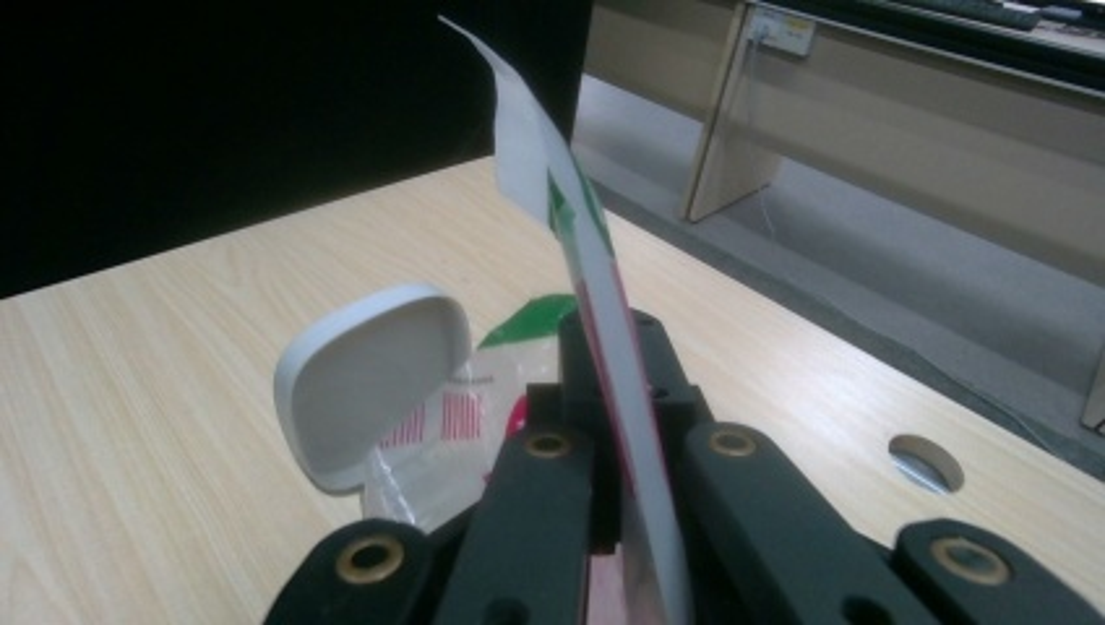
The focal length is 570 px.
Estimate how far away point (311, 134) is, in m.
0.87
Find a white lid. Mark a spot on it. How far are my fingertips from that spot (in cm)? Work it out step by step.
Where the fingertips would meet: pixel (595, 356), depth ≈ 11.2 cm
White lid: pixel (373, 358), depth ≈ 19.6 cm
Forward = object depth - fingertip depth = 19.6 - 11.2 = 8.4 cm
Right of the fingertips ≈ -7.0 cm
Down from the fingertips ≈ 0.7 cm
Total distance = √(forward² + right² + down²) = √(8.4² + (-7.0)² + 0.7²) = 11.0 cm
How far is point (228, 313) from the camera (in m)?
0.43
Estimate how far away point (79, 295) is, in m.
0.43
